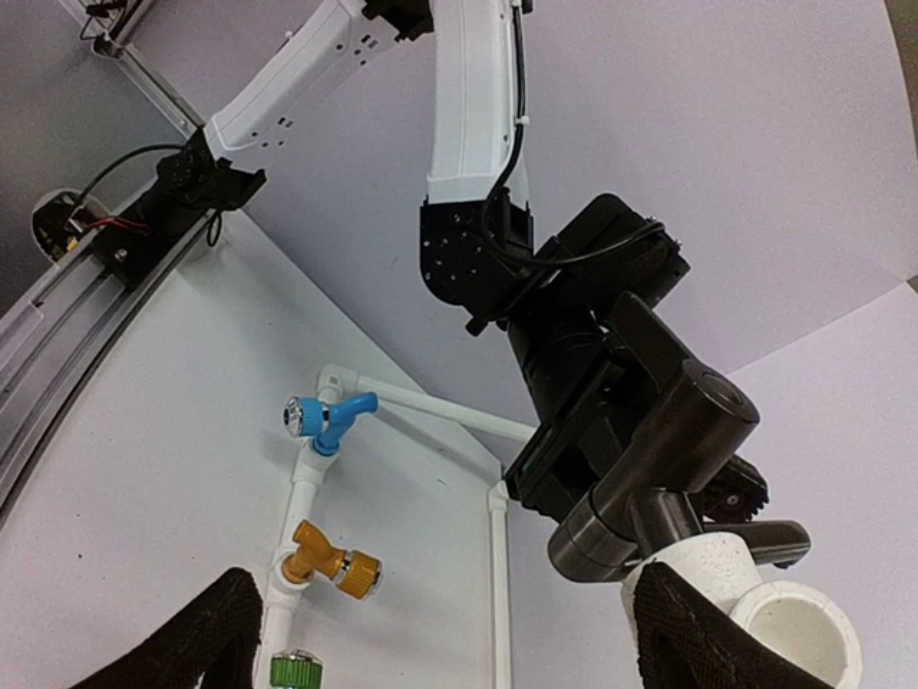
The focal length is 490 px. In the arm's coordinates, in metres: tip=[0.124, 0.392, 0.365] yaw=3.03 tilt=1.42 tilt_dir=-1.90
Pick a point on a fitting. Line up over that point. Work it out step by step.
Fitting: pixel (355, 573)
Spot straight below the gripper: (42, 633)
Offset right in the picture ≈ 0.179 m
Offset up in the picture ≈ 0.116 m
Picture right, in the arm's axes = (cos(yaw), sin(yaw)) = (cos(3.03), sin(3.03)) = (-0.994, 0.111)
Picture up, in the arm's axes = (-sin(yaw), cos(yaw)) = (-0.111, -0.994)
Move = offset right · picture right + offset up · picture up = 0.179 · (-0.994, 0.111) + 0.116 · (-0.111, -0.994) = (-0.191, -0.095) m
Goal = tip + move = (0.124, 0.392) + (-0.191, -0.095) = (-0.067, 0.297) m
Distance to move = √((-0.191)² + (-0.095)²) = 0.213 m
Lined up before the move (within 0.02 m)? 0.213 ≥ 0.02, so no
